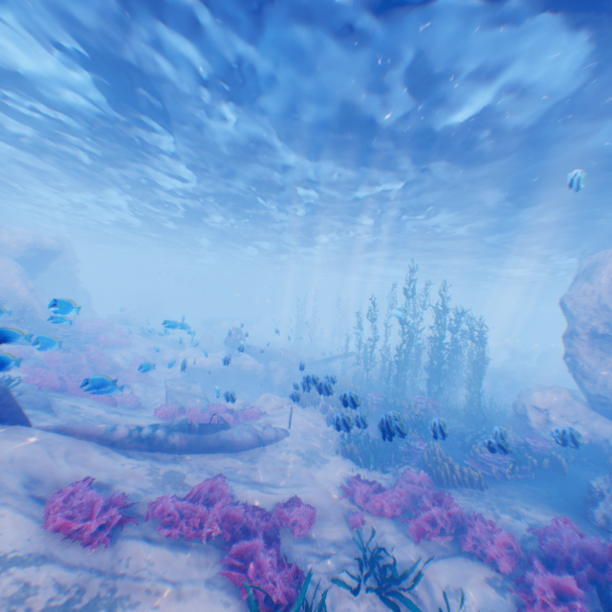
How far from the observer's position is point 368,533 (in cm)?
770

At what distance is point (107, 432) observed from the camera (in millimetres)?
8727

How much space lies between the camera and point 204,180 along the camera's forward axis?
19.0m

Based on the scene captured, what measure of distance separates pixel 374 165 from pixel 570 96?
7.25 m

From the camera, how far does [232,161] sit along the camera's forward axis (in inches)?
631

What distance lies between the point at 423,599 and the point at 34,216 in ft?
158

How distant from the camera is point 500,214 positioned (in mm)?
18766

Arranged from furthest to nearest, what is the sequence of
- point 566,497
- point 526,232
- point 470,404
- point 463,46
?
point 526,232 > point 470,404 > point 566,497 > point 463,46

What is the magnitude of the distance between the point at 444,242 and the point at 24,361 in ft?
94.9

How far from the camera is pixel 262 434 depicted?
1209 centimetres

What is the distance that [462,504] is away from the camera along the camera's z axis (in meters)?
8.73

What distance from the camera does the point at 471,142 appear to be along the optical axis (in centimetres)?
1205

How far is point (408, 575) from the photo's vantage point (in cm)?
650

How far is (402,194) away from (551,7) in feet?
35.3

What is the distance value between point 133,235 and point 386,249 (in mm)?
32516

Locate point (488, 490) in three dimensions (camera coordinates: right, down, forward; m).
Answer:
(5.61, 5.67, 9.43)

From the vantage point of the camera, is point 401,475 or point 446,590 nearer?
point 446,590

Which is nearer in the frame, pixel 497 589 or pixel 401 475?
pixel 497 589

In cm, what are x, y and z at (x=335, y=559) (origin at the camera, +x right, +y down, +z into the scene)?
(65, 564, 679)

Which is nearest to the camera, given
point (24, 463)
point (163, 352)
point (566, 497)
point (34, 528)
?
point (34, 528)

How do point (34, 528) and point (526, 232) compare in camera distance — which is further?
point (526, 232)

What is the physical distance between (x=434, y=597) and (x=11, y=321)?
69.2ft

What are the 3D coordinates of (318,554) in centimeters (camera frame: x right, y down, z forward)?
(29, 559, 689)
